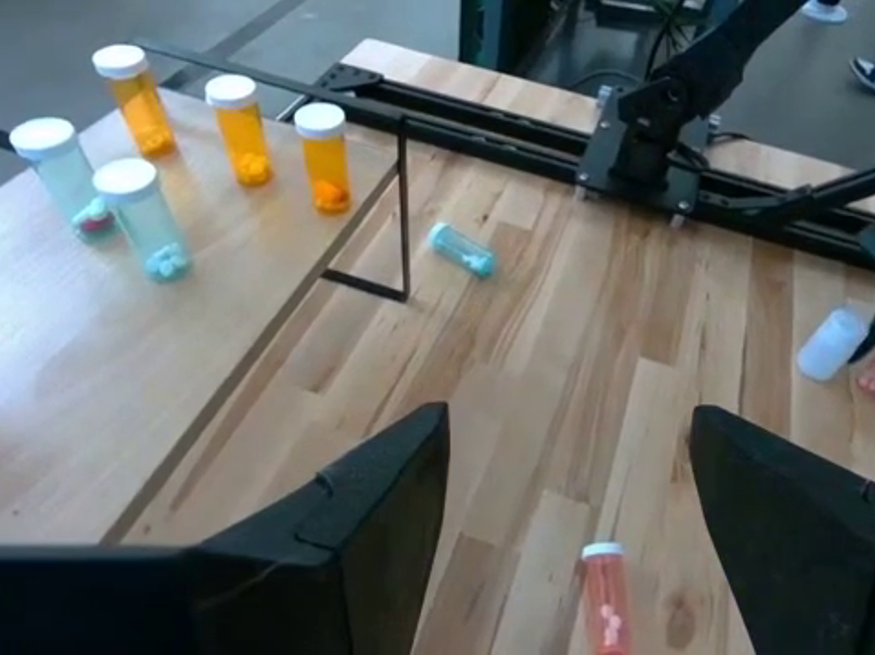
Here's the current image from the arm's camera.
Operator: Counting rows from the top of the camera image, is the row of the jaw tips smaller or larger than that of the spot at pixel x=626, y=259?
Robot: larger
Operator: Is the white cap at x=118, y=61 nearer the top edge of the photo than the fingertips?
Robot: yes
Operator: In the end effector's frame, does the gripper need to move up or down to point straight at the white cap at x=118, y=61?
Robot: up
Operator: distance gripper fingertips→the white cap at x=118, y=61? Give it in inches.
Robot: 14.7 inches
